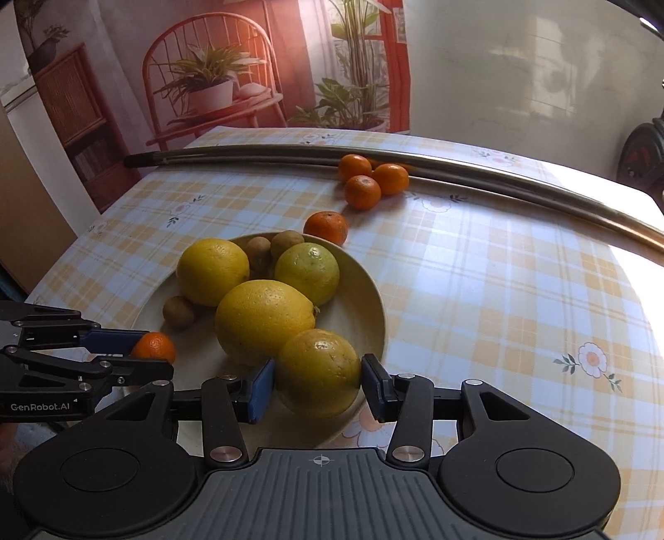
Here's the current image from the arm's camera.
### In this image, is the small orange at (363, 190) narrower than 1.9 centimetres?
nope

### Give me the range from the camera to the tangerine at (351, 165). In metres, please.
0.328

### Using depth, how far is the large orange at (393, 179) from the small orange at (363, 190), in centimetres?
4.1

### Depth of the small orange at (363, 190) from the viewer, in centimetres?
29.6

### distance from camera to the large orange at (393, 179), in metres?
0.308

